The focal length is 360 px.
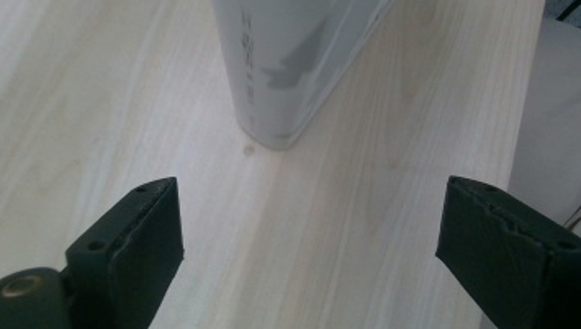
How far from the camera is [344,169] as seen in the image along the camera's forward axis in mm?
204

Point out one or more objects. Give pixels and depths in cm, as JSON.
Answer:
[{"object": "trouser leg", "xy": [575, 102], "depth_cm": 31.7}]

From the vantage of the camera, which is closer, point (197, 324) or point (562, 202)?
point (197, 324)

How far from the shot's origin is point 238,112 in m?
0.187

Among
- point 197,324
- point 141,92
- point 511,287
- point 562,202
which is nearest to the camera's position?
point 511,287

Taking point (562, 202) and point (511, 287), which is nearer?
point (511, 287)

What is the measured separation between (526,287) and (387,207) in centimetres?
13.4

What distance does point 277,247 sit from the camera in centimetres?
19.1

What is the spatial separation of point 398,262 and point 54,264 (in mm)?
183

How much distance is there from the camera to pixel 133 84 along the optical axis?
200 millimetres

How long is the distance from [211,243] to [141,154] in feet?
0.205

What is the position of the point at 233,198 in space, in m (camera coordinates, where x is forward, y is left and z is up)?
(0.194, 0.032, -0.019)

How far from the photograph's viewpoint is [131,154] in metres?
0.192

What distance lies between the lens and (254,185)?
0.196m

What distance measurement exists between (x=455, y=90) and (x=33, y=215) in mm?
250

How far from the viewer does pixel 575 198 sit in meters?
0.314

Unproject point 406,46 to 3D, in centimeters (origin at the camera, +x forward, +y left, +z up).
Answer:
(22.4, -7.1, 7.3)

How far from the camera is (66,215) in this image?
0.598 ft
